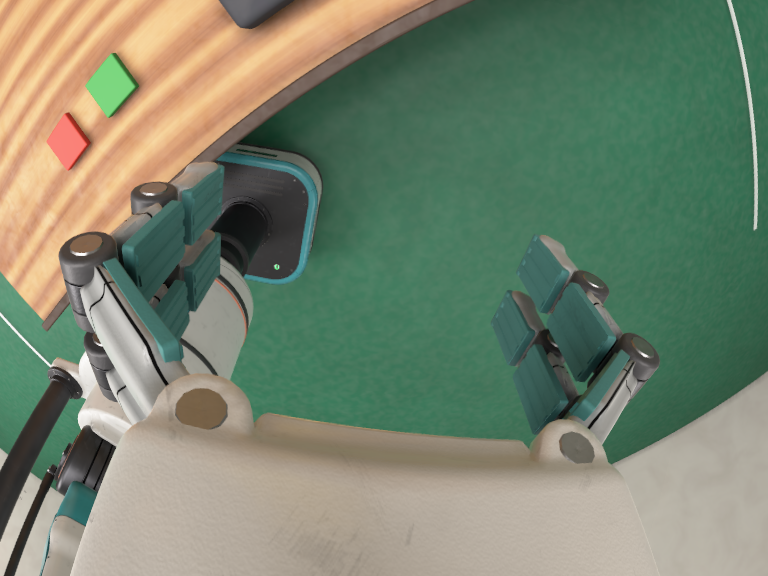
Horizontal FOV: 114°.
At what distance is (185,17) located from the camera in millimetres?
420

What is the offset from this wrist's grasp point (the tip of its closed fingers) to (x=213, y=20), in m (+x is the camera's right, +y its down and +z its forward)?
(-0.244, -0.375, 0.281)

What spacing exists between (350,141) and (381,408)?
4.753 ft

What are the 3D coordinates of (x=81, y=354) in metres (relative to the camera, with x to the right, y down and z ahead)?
(-1.883, 0.414, 1.862)

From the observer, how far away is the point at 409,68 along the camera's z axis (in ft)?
3.712

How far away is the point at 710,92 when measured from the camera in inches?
42.79

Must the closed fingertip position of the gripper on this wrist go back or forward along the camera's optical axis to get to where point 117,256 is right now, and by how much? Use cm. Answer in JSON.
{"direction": "back", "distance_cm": 7.3}

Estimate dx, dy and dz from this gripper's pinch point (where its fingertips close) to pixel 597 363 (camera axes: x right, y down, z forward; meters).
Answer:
(0.068, 0.036, -0.047)

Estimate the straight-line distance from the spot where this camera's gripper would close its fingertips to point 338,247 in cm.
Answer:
138.5

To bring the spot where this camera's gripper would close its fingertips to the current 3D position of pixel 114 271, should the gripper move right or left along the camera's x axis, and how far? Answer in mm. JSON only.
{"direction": "left", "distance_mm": 52}

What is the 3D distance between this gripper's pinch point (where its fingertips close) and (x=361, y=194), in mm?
1287

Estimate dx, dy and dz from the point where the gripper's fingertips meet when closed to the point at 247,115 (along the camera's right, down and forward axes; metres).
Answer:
(-0.197, -0.240, 0.357)

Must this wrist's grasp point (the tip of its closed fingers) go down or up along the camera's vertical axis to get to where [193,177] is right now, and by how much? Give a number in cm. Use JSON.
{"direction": "up", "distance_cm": 2.1}

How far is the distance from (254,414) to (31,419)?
174.8 cm

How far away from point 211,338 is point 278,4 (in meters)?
0.565

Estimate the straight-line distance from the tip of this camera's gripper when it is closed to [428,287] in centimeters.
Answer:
149.9

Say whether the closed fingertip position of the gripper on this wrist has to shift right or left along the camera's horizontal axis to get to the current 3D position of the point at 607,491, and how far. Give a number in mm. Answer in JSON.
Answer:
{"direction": "right", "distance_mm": 41}

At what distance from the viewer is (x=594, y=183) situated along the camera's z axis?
1.362 m

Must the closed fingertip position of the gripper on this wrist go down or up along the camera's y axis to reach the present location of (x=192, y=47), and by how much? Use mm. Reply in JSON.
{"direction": "up", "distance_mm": 345}

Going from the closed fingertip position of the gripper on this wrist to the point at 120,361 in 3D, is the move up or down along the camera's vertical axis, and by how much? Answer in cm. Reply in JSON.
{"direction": "down", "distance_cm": 2.7}
